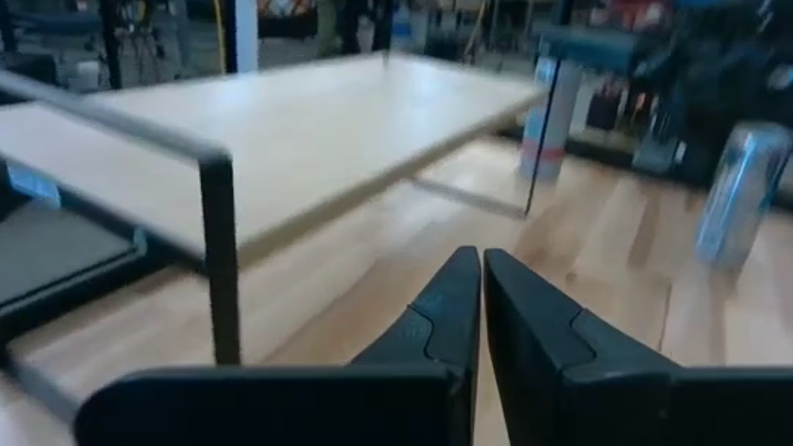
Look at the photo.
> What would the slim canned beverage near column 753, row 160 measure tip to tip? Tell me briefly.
Maybe 14.6 cm.
